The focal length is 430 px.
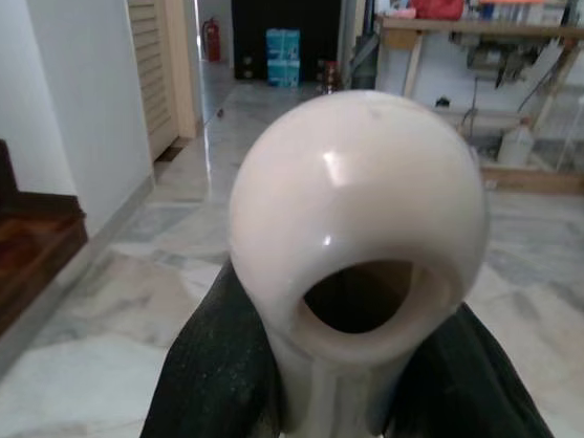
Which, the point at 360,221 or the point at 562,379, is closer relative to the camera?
the point at 360,221

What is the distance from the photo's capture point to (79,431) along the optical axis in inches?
33.06

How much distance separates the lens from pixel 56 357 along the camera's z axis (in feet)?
3.222

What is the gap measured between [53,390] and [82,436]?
5.49 inches

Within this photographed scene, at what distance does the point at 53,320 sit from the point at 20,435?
31.5 centimetres

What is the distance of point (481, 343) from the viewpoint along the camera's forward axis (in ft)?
0.203

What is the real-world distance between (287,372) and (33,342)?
117.2 cm

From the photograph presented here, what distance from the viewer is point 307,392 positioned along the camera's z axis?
0.065 m

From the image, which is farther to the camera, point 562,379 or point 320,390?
point 562,379

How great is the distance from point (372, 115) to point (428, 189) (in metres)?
0.012

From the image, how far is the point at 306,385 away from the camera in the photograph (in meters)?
0.064

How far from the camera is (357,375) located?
2.41 inches

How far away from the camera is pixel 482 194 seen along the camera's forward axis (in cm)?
6.3

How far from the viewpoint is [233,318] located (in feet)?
0.213

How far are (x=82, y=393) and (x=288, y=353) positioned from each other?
40.30 inches

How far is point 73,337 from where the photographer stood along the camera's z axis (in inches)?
40.78

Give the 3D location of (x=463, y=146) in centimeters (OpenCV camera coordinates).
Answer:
(2.6, -1.1, 6.4)

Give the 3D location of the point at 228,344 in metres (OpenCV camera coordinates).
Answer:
(-0.009, 0.018, 0.062)

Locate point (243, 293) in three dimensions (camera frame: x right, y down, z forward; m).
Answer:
(-0.008, 0.012, 0.067)

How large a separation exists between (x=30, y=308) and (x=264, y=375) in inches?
45.47
